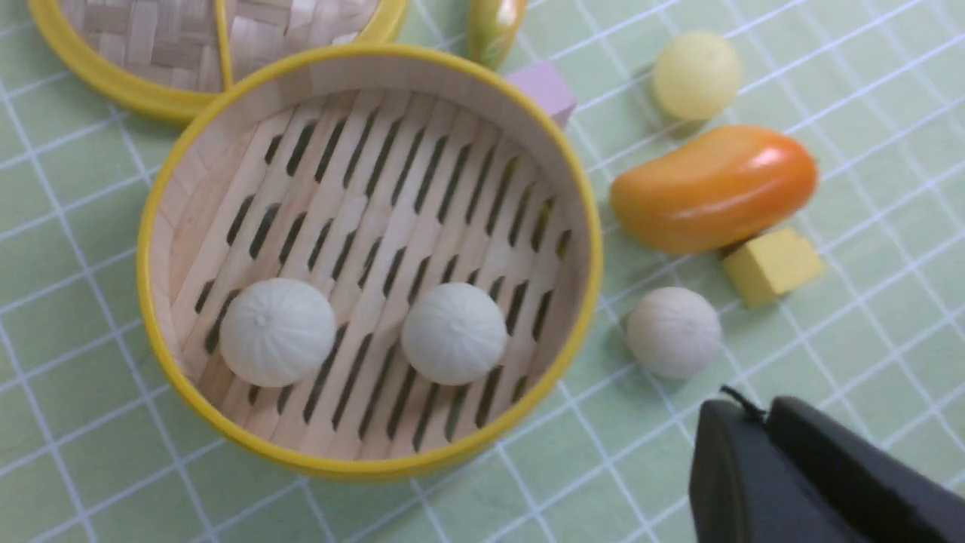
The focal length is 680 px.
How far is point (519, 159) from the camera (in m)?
0.39
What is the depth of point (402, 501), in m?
0.35
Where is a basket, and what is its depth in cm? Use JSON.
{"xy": [373, 178], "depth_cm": 38.4}
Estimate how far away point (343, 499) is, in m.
0.35
